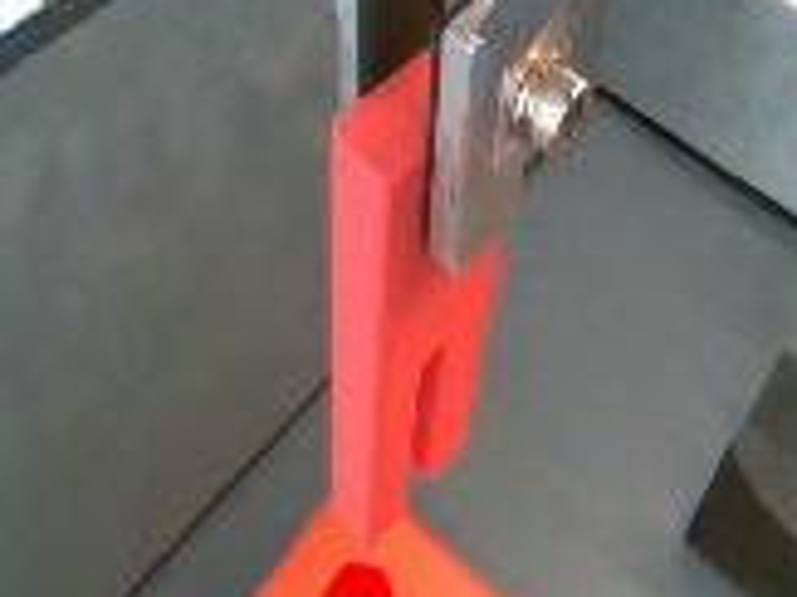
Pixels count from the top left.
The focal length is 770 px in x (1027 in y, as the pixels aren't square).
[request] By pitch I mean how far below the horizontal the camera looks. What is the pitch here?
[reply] about 49 deg
